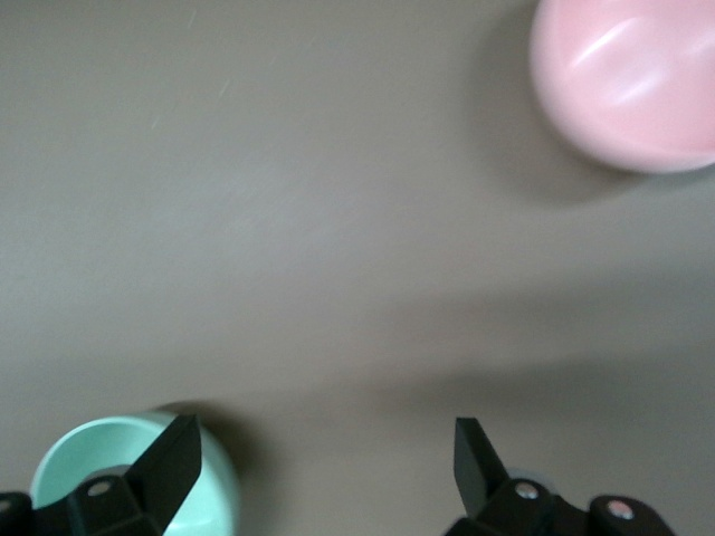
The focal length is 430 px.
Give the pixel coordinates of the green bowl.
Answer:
(210, 491)

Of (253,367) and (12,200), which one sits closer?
(253,367)

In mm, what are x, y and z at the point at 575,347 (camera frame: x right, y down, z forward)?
(143, 52, 285)

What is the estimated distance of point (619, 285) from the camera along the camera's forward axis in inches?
10.99

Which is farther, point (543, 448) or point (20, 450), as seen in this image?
point (20, 450)

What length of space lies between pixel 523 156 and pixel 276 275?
0.611ft

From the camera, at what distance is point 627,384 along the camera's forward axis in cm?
28.2

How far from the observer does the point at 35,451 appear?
1.134 ft

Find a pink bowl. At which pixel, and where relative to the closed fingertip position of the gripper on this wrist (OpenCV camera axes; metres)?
(631, 83), offset (0.181, -0.177, 0.104)

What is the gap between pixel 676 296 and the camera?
27.5 centimetres

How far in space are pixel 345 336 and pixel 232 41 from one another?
8.86 inches

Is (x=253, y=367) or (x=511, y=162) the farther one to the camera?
(x=253, y=367)

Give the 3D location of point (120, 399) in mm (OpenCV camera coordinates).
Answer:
(-187, 101, 333)

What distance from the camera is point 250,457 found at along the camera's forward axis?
0.32m

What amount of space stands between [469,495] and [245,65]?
0.30 metres

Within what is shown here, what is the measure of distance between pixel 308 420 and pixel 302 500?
6.2 centimetres

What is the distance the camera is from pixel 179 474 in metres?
0.13

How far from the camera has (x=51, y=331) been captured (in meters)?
0.34

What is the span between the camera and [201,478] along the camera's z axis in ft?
1.02
